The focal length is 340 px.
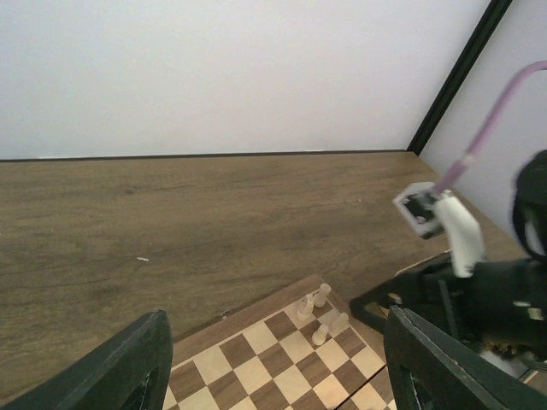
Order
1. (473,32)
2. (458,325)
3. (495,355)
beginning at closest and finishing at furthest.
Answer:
1. (458,325)
2. (495,355)
3. (473,32)

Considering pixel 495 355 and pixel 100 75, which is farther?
pixel 100 75

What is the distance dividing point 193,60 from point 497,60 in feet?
2.235

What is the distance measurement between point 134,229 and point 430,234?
0.400m

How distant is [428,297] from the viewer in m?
0.230

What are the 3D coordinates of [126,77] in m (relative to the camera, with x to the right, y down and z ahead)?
(-0.248, -0.216, 0.548)

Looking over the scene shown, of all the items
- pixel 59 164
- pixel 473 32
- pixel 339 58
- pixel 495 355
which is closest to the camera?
pixel 495 355

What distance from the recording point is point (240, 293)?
44.9 centimetres

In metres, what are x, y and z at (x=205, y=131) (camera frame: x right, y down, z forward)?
(-0.144, -0.153, 0.674)

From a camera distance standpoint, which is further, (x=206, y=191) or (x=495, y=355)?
(x=206, y=191)

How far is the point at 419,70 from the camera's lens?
2.597ft

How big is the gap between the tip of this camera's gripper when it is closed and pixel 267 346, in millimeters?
305

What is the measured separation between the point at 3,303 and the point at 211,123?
443 millimetres

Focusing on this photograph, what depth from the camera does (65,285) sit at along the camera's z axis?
1.304 ft

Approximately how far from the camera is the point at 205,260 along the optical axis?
0.476 metres

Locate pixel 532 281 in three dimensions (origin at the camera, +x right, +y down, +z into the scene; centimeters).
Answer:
(15.8, 4.5, 20.5)

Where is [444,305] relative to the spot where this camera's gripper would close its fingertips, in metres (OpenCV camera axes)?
(0.111, 0.030, 0.127)

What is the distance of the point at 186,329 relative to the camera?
0.394 metres

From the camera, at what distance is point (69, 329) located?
1.186 ft

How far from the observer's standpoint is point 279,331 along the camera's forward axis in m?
0.392

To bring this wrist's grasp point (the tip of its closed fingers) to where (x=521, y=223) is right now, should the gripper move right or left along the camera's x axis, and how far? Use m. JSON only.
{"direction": "right", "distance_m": 0.135}

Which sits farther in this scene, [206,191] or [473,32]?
[473,32]

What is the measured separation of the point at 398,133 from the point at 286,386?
76.1cm

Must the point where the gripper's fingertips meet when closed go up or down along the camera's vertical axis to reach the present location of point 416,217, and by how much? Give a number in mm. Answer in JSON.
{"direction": "up", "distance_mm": 27}

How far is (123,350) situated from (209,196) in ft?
1.721

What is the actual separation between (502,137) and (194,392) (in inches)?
32.25

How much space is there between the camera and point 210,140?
0.693 meters
